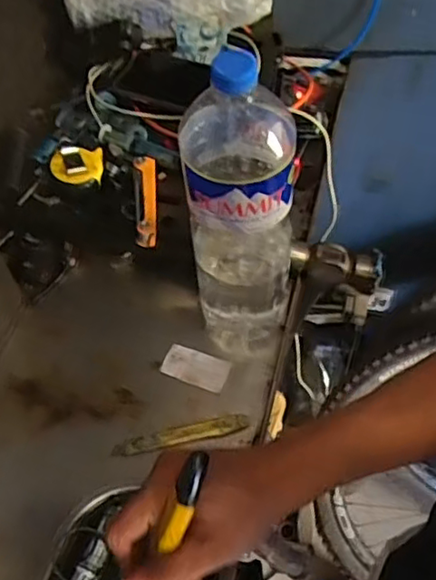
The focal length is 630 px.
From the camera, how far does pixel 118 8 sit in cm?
77.1

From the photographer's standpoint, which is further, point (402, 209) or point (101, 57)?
point (402, 209)

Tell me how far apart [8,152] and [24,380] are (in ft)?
0.844

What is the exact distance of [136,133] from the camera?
72.9 cm

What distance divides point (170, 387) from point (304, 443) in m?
0.230

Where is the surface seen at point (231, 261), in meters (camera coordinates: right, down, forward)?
(0.014, -0.030, 0.648)

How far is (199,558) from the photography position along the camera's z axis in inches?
15.12

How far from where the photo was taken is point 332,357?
4.162ft

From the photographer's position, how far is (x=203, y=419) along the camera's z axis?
60.8cm

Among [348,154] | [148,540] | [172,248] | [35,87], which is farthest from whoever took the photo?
[348,154]

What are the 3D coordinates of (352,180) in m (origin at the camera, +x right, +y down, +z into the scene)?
(0.224, -0.183, 1.062)

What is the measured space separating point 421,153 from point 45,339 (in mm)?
670

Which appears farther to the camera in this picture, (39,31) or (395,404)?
(39,31)

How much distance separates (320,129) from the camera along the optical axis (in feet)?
2.433

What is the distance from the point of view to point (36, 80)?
2.536 feet

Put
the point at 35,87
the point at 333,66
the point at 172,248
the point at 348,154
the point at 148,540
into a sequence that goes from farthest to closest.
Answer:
the point at 348,154
the point at 333,66
the point at 35,87
the point at 172,248
the point at 148,540

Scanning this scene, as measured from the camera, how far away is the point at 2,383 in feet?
2.102

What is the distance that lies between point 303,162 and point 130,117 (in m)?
0.216

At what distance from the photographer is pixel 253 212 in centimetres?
47.9

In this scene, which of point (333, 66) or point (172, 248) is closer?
point (172, 248)

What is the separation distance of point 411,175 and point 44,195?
618 millimetres

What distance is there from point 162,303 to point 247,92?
31.8 centimetres

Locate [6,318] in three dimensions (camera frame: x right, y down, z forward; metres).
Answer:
(-0.221, 0.030, 0.652)
